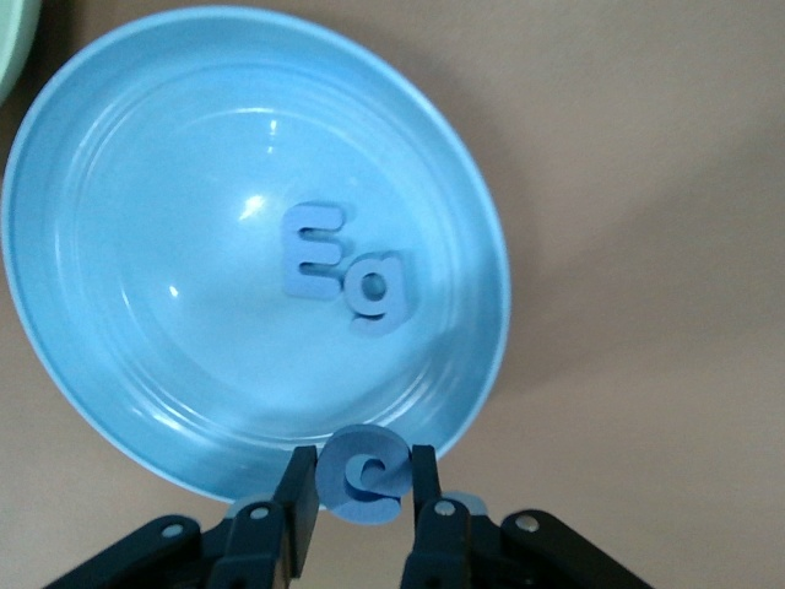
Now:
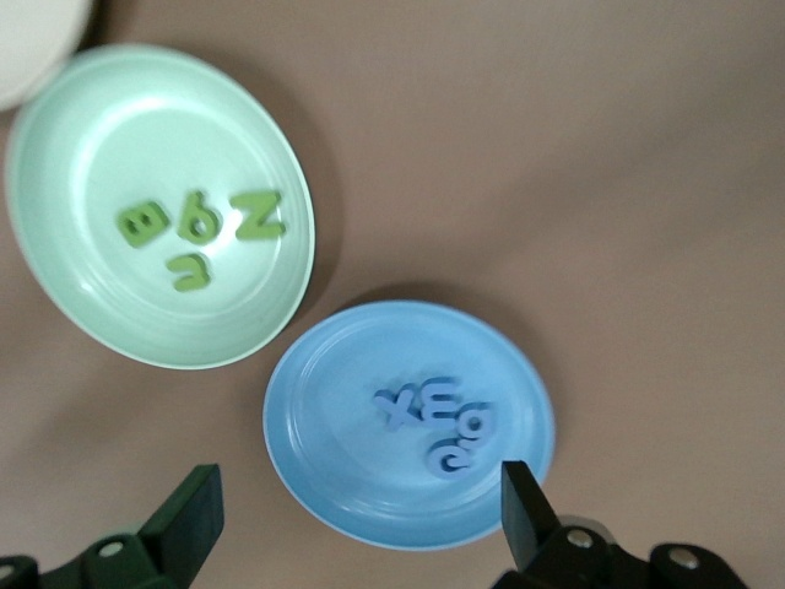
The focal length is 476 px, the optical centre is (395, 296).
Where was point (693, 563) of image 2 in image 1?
on the gripper
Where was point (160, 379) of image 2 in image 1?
out of view
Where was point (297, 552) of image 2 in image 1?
[138, 499]
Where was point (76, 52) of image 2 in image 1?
out of view
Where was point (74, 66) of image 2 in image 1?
out of view
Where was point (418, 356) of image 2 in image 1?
[283, 163]
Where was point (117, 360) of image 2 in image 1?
out of view
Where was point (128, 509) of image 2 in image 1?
out of view
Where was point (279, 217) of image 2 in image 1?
out of view
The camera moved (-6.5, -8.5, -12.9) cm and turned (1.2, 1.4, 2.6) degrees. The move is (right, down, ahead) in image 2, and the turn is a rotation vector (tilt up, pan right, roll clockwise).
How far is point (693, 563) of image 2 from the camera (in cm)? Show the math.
Same point in image 1: it moves with the camera, so can't triangulate
Estimated depth ~ 9.2 cm
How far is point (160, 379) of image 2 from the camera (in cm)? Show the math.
Same point in image 1: out of view, so can't triangulate
Estimated depth ~ 34.8 cm
